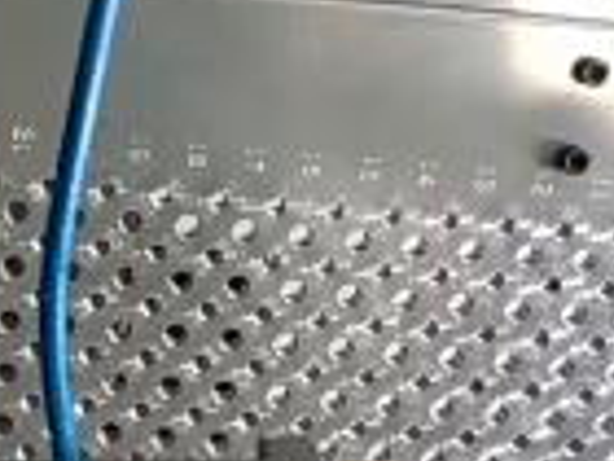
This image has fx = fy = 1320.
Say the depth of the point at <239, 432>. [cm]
Around 48 cm.
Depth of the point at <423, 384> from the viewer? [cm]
It's 49 cm away.
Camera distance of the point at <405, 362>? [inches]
19 in or so.
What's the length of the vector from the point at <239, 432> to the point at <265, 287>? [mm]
About 56 mm, straight-line.
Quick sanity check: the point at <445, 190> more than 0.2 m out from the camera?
Yep.
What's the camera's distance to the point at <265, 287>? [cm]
About 47 cm from the camera.
